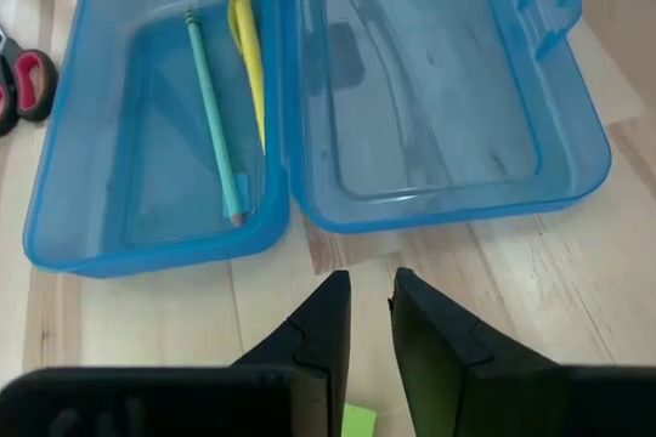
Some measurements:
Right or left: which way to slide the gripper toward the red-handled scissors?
Left!

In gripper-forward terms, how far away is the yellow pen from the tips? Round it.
0.19 meters or so.

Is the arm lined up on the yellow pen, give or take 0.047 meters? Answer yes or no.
No

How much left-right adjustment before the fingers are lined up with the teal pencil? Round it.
Close to 0.10 meters to the left.

